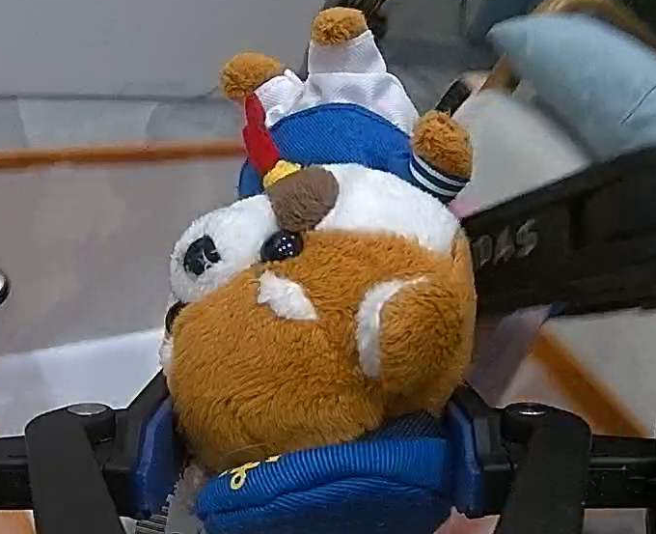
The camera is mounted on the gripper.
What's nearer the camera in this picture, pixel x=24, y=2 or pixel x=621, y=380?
Pixel x=621, y=380 sits closer.
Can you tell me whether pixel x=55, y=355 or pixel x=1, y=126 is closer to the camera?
Pixel x=55, y=355 is the nearer one.
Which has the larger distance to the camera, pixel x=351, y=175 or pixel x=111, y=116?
Pixel x=111, y=116 is further away.
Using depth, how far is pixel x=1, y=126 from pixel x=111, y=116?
I get 22.2cm.
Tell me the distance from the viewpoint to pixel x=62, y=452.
The camera is 9.0cm from pixel x=62, y=452.
